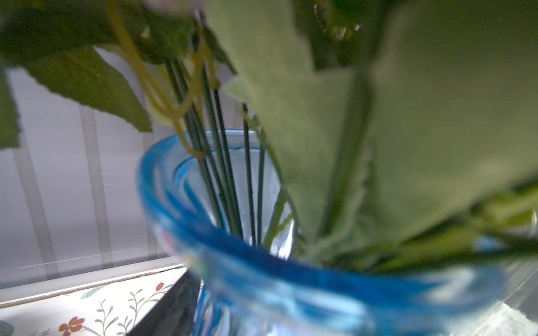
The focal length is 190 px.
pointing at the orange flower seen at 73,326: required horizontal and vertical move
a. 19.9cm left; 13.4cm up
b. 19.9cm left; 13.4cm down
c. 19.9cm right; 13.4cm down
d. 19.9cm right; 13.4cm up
b. 19.9cm left; 13.4cm down
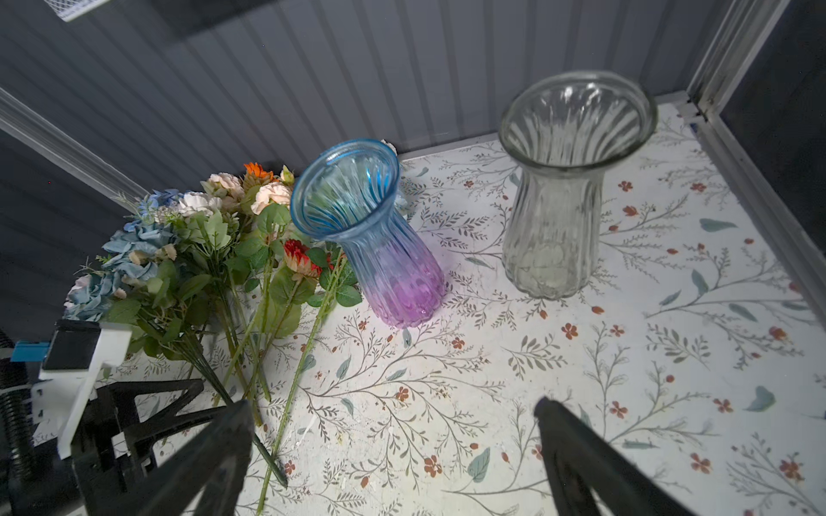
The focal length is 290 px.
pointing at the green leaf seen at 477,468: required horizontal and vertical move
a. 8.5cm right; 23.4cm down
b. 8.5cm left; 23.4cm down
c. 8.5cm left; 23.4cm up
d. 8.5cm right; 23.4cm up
a. 8.5cm right; 23.4cm down
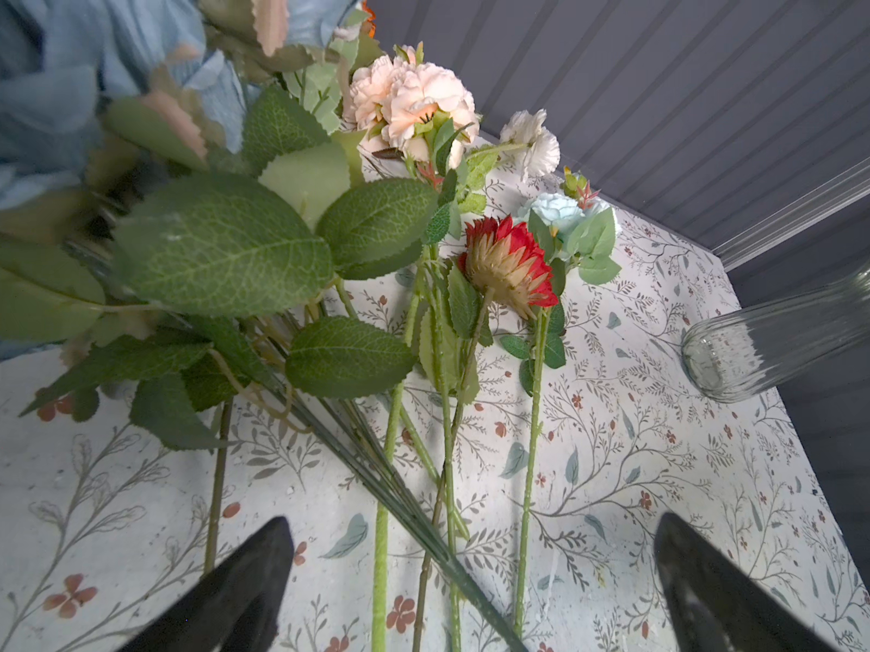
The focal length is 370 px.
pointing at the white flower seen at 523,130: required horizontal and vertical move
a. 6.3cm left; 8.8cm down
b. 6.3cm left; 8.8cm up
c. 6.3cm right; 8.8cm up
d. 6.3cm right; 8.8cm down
c. 6.3cm right; 8.8cm up
